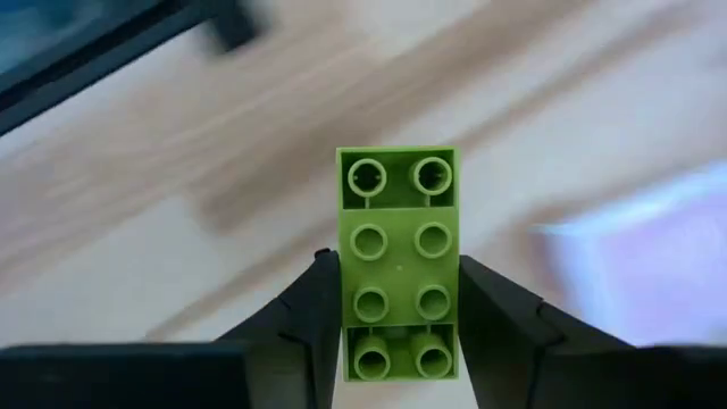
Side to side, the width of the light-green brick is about 30 millimetres.
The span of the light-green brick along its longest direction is 61 millimetres.
